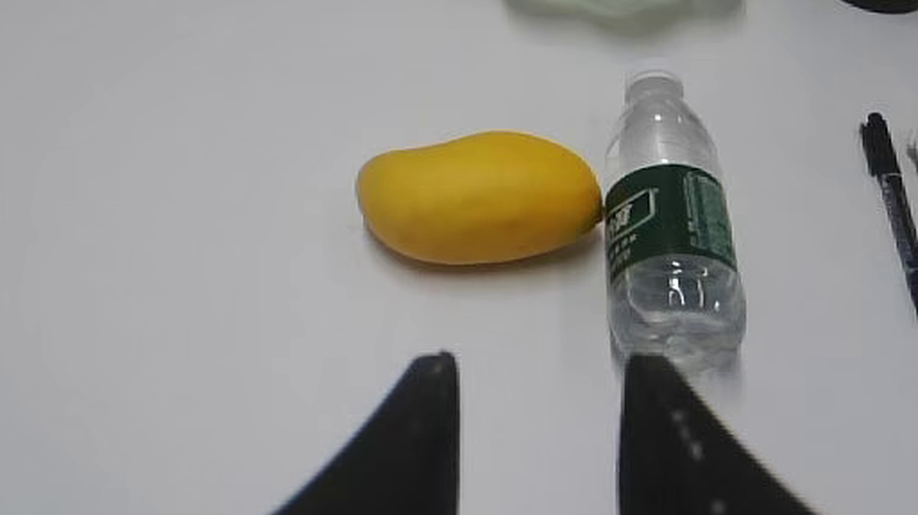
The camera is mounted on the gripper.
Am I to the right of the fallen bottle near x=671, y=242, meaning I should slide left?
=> Nope
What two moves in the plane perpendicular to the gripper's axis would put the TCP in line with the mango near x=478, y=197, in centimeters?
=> Left by 2.3 centimeters, then down by 7.6 centimeters
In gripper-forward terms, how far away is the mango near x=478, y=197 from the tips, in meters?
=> 0.277 meters
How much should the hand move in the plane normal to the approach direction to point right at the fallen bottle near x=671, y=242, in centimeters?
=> Right by 6.2 centimeters, then down by 8.6 centimeters
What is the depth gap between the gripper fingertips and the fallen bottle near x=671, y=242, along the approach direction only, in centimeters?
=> 25.1 centimeters
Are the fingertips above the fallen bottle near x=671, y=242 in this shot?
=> Nope
